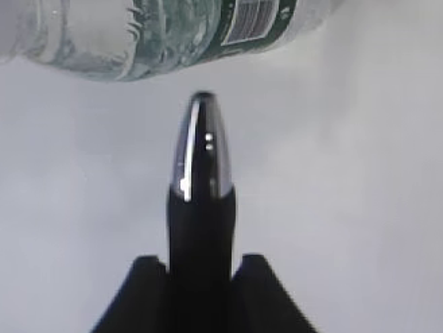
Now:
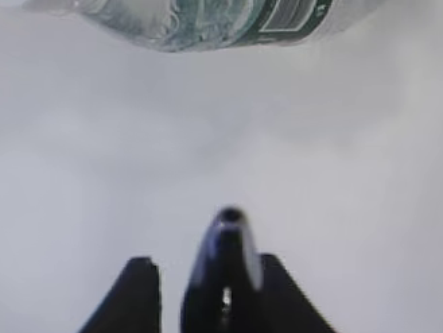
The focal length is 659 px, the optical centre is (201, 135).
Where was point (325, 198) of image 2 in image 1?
[323, 202]
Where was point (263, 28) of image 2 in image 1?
[225, 42]
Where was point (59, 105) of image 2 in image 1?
[50, 140]
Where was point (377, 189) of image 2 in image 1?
[373, 186]
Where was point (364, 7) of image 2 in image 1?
[332, 1]
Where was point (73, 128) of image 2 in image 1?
[66, 161]
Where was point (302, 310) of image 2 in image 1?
on the gripper
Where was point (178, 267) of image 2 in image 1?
hidden
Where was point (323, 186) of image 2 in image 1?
[319, 189]
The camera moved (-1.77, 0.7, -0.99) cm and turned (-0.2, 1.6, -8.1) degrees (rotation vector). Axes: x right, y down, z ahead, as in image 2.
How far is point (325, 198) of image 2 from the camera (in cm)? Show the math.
Match in image 1: (323, 202)
Lens distortion: small
Corrected for the turn = (323, 202) rotated by (0.2, -1.6, 8.1) degrees = (294, 215)
Parallax in x = 294 - 325 = -31 px
Pixels from centre = 294 - 201 = 93 px
Depth = (focal length × move right - pixels from centre × move ahead) / parallax = (659 × (-1.77) - 93 × (-0.99)) / (-31) = (-1166.43 - (-92.07)) / (-31) = -1074.36 / (-31) = 34.7 cm
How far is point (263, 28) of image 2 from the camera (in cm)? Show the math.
Match in image 1: (225, 42)
Lens distortion: small
Corrected for the turn = (225, 42) rotated by (0.2, -1.6, 8.1) degrees = (220, 43)
Parallax in x = 220 - 263 = -43 px
Pixels from centre = 220 - 201 = 19 px
Depth = (focal length × move right - pixels from centre × move ahead) / parallax = (659 × (-1.77) - 19 × (-0.99)) / (-43) = (-1166.43 - (-18.81)) / (-43) = -1147.62 / (-43) = 26.7 cm
